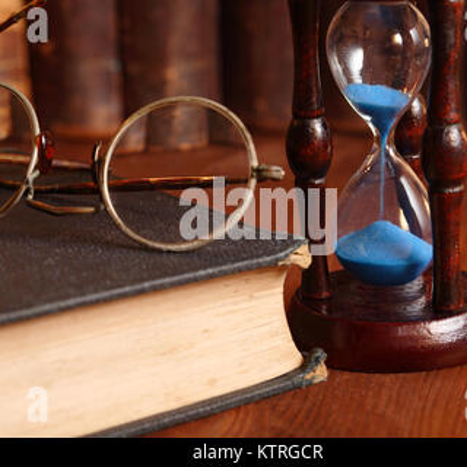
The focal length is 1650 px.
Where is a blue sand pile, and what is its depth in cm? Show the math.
Position in the image: (384, 254)
Edge pixels: (336, 250), (431, 259)
Apparent size = sqrt((431 - 336)**2 + (259 - 250)**2) = 95 px
Actual size ~ 2.6 cm
Depth = focal length * actual size / apparent size = 1650 * 2.6 / 95 = 45.2 cm
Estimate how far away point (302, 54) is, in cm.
42.9
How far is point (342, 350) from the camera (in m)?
0.431
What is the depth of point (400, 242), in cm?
44.2
